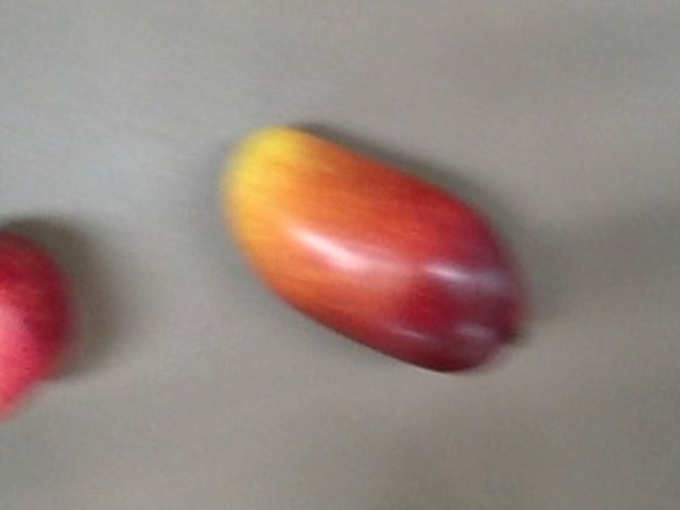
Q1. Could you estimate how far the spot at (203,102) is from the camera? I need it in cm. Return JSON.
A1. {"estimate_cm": 35.6}

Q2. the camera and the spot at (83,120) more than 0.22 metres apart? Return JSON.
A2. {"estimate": true}

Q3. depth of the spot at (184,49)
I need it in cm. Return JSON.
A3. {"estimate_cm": 35.3}

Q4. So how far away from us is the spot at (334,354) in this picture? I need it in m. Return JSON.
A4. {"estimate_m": 0.369}

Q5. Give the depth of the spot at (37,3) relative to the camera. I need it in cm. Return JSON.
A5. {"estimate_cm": 35.5}

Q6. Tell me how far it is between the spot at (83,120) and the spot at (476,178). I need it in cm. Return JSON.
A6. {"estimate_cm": 15.8}

